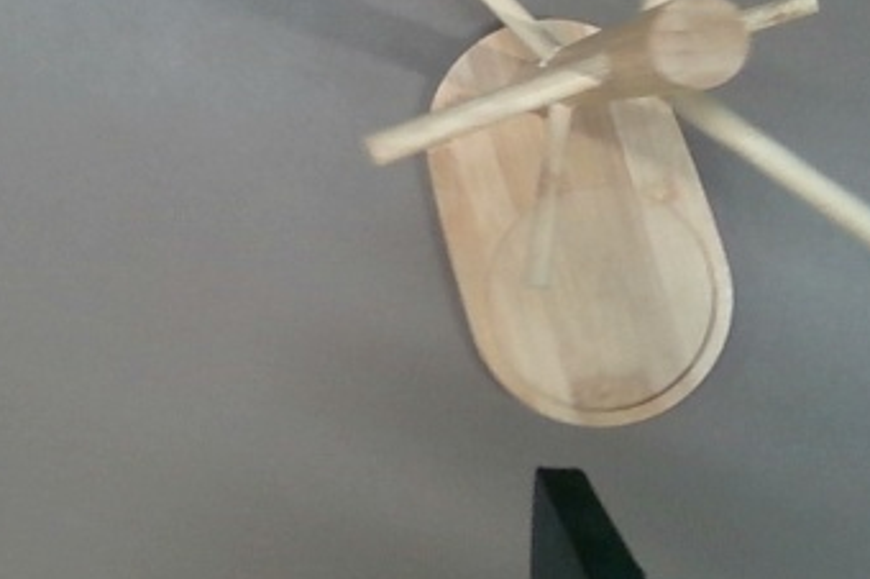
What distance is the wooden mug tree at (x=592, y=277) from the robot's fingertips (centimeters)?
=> 39.6 cm
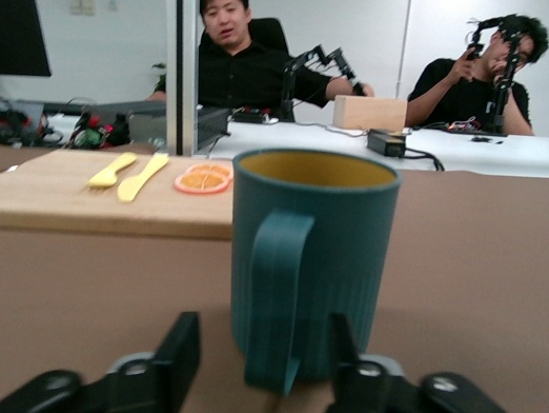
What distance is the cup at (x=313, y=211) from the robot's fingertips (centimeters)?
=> 5.9 cm
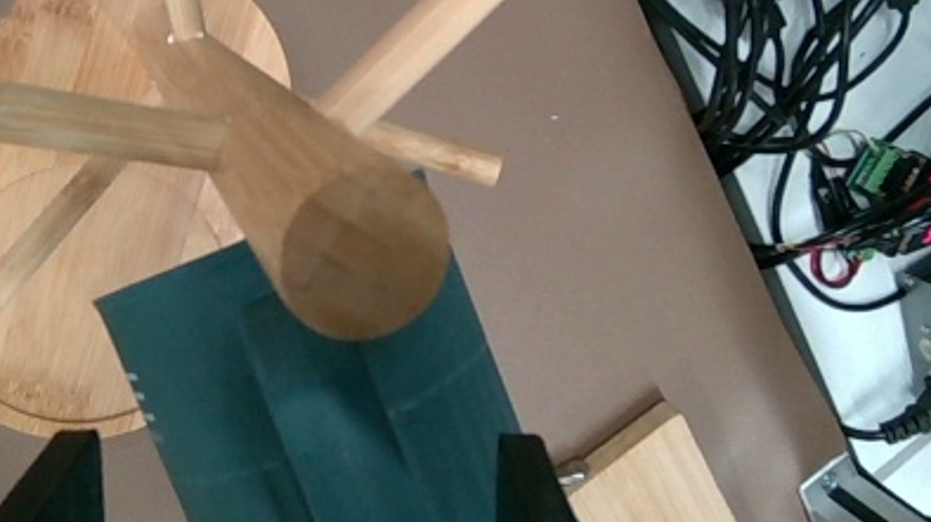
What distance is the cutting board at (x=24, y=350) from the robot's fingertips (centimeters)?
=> 26.6 cm
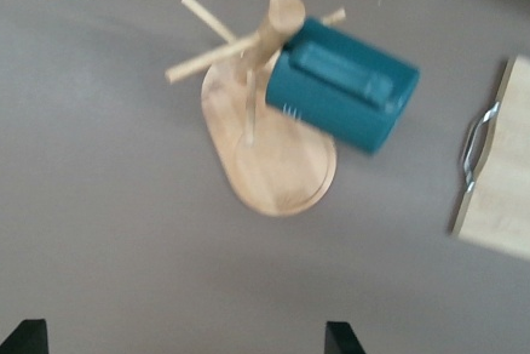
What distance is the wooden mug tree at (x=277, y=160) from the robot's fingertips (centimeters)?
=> 44.0 cm
